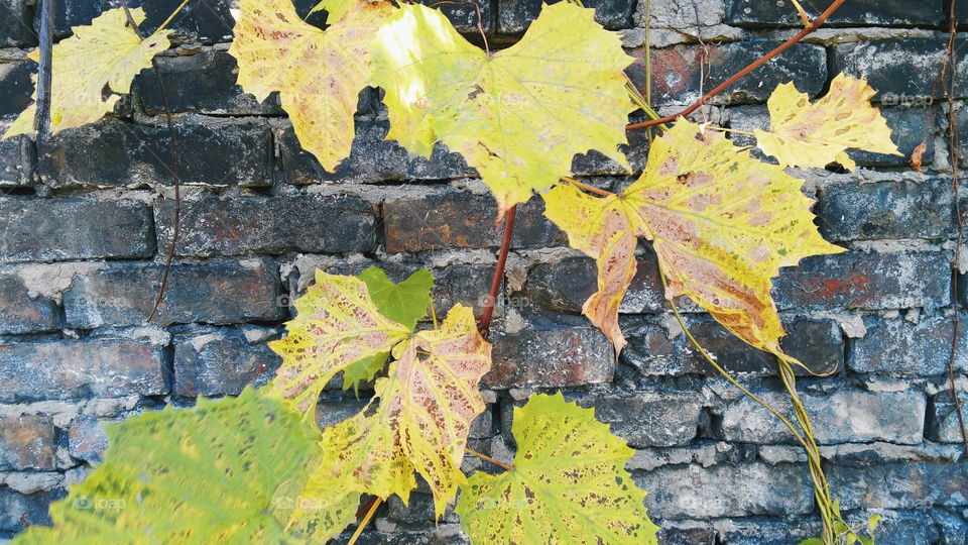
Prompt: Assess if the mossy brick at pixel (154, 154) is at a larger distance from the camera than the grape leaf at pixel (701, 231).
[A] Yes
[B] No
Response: A

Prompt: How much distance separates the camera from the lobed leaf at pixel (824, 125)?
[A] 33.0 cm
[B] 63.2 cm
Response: B

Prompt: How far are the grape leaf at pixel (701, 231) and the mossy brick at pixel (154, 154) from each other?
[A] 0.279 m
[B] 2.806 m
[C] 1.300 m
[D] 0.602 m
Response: D

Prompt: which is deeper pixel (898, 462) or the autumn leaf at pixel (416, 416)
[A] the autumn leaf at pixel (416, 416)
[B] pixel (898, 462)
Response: B

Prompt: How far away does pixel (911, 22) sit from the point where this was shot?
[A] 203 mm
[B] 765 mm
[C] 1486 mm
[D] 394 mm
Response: B

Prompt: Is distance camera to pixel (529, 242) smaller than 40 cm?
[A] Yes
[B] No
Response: B

